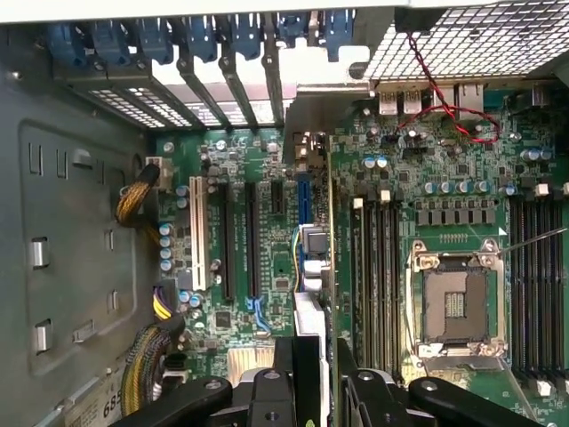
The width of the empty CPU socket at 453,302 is 4.8cm.
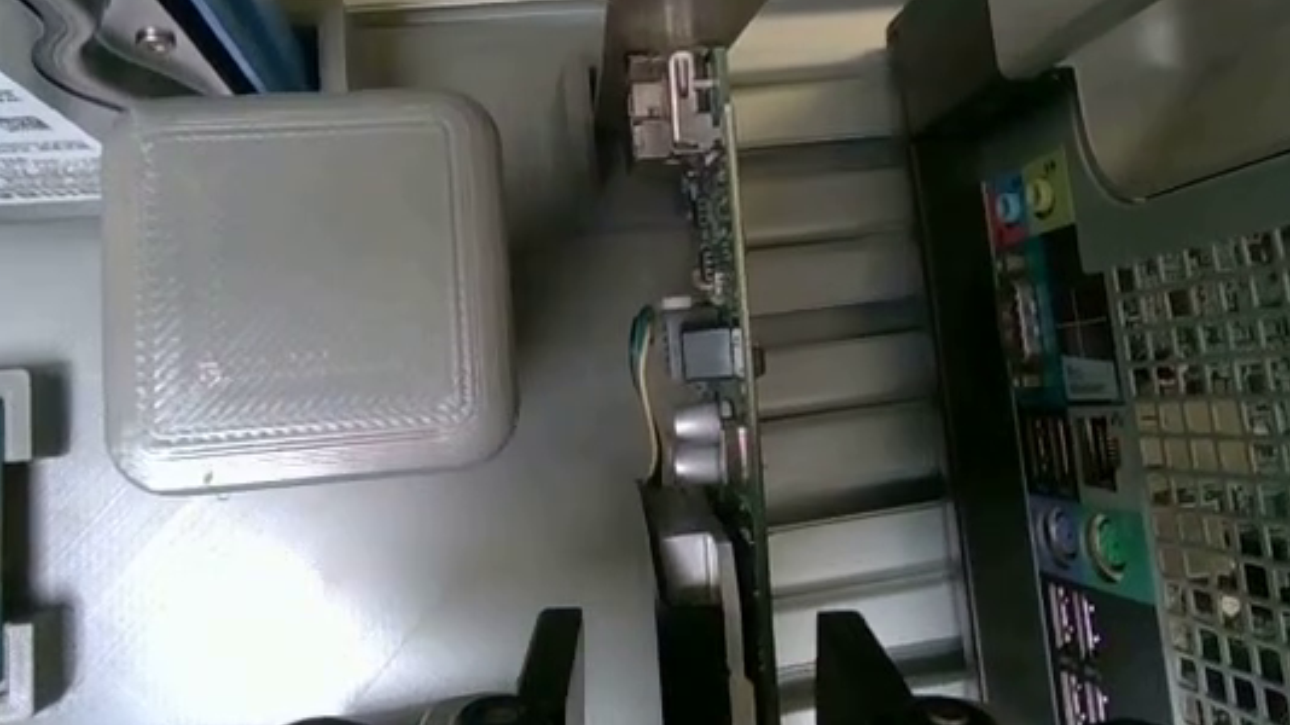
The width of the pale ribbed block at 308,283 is 2.8cm.
